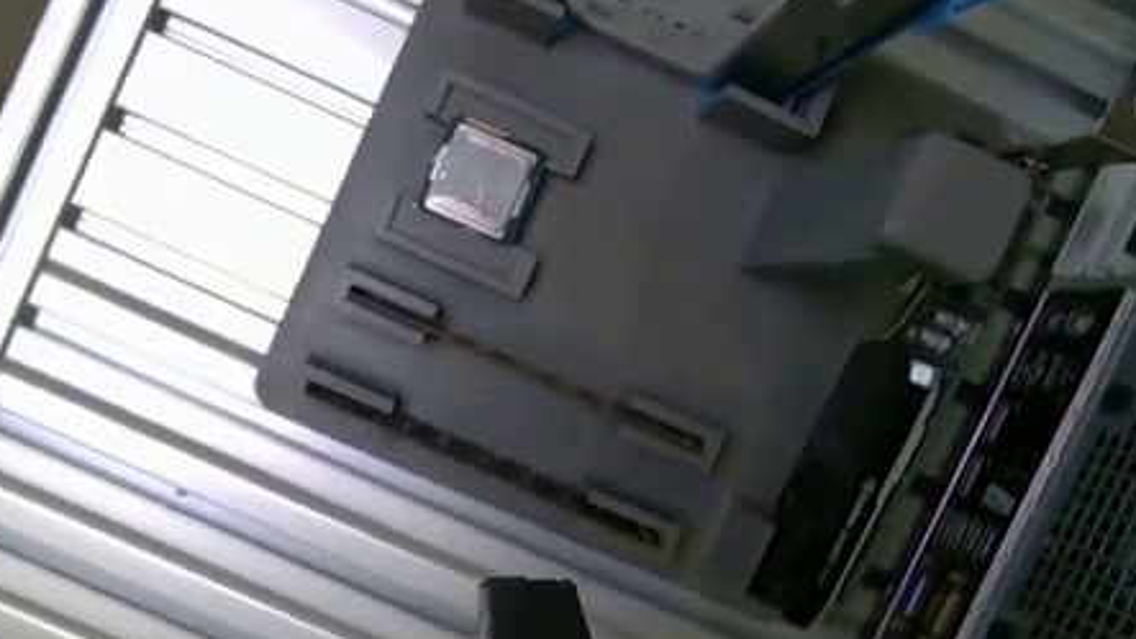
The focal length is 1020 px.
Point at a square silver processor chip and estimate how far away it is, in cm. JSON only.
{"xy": [485, 175], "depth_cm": 35.5}
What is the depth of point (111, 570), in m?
0.38
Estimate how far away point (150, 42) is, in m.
0.37
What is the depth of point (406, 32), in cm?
37.0
